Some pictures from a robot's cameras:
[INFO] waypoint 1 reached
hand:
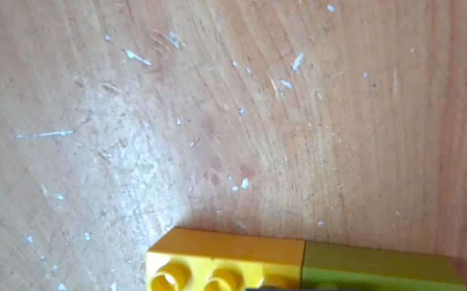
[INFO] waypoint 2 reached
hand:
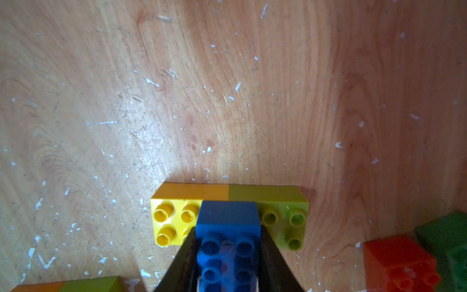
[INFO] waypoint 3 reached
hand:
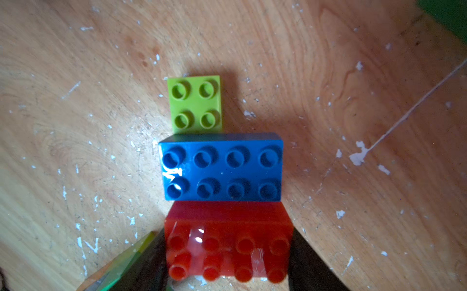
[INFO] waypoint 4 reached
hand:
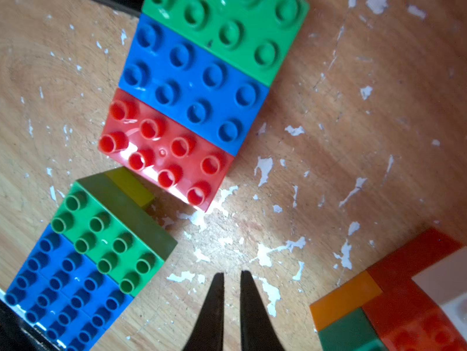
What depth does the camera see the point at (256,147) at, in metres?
0.130 meters

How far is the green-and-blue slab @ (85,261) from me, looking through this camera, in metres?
0.116 meters

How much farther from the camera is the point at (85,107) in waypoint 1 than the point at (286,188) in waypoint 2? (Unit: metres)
0.025 meters

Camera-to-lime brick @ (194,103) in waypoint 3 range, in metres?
0.095 meters

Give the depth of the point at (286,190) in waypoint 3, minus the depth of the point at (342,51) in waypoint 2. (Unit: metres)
0.034 meters

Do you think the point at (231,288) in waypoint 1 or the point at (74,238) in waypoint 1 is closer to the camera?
The point at (231,288) in waypoint 1

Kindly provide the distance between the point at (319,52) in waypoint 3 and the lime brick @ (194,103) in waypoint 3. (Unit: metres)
0.088 meters

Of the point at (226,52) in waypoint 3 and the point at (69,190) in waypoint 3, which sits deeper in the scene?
The point at (69,190) in waypoint 3

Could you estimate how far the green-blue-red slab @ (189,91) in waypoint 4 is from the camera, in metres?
0.096 meters

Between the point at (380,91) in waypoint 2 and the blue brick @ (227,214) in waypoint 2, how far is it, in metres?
0.114 meters

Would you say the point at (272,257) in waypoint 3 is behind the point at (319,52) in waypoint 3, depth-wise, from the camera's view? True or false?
False

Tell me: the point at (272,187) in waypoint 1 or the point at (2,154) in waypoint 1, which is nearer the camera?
The point at (272,187) in waypoint 1

